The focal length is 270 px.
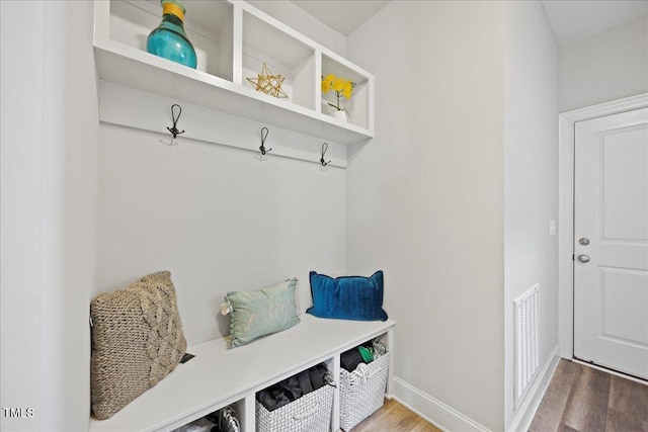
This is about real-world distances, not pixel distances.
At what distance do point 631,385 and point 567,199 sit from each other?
1348 millimetres

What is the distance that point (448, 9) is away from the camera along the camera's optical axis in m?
1.49

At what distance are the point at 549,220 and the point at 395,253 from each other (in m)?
1.26

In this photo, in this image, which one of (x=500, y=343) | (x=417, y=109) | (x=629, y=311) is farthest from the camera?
(x=629, y=311)

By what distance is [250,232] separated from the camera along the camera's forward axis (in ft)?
5.23

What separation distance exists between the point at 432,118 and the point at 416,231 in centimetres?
65

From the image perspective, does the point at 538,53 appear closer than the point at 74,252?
No

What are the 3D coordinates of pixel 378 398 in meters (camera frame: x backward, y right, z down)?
(-1.58, 0.32, 1.06)

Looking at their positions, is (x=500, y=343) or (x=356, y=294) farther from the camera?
(x=356, y=294)

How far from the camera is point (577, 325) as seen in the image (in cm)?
220

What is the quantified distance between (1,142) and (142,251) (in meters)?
0.90

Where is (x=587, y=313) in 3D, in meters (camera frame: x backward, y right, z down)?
(-2.15, 2.09, 0.77)

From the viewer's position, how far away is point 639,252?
6.32 feet

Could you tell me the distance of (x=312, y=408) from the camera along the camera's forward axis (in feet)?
4.13

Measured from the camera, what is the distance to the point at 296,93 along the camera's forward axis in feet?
5.77

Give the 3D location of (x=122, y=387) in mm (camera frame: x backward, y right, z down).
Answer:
(-949, -706, 602)

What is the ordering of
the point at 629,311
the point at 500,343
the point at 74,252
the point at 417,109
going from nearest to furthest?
the point at 74,252
the point at 500,343
the point at 417,109
the point at 629,311

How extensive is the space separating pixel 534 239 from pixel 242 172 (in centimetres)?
180

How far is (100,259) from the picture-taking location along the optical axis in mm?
1160

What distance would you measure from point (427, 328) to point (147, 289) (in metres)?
1.43

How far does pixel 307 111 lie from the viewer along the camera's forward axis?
149 cm

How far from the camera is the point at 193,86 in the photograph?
120 centimetres

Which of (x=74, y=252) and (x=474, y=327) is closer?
(x=74, y=252)
